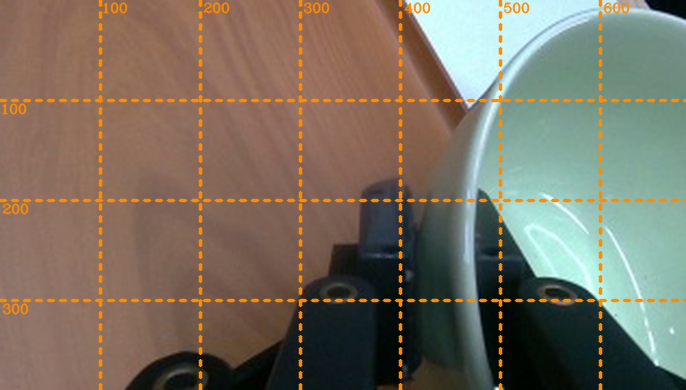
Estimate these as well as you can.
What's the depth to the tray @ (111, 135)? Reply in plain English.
Looks like 16.7 centimeters.
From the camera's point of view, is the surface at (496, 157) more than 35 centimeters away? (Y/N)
N.
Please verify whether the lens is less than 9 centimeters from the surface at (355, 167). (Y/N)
N.
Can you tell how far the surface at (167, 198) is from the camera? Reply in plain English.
Approximately 16.5 centimeters.
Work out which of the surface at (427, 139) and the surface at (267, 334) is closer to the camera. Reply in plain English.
The surface at (267, 334) is nearer the lens.
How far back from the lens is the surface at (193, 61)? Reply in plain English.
19.0 centimeters.
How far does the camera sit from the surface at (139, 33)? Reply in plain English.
Maybe 18.6 centimeters.
